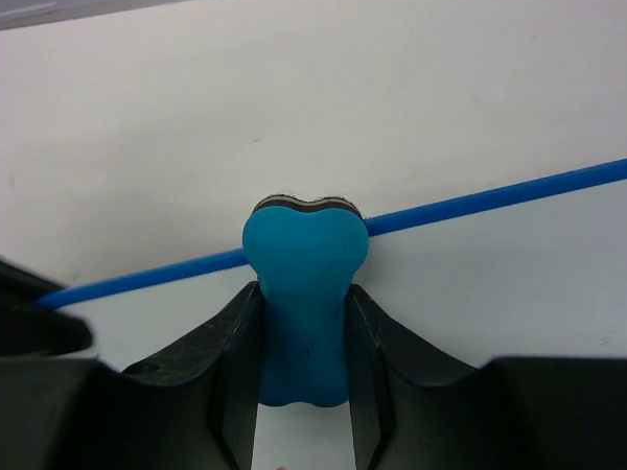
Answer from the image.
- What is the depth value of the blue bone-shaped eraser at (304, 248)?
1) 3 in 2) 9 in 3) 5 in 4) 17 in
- 3
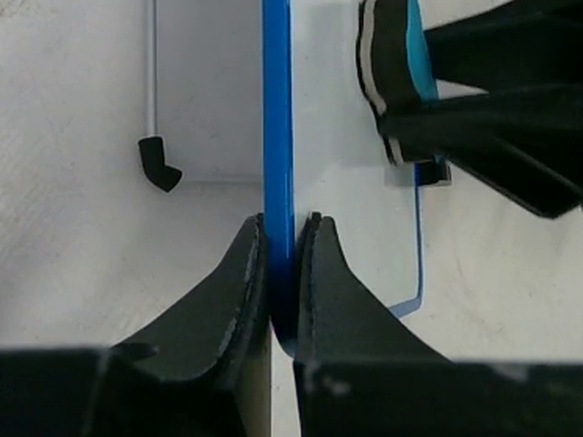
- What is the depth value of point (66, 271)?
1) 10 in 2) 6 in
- 1
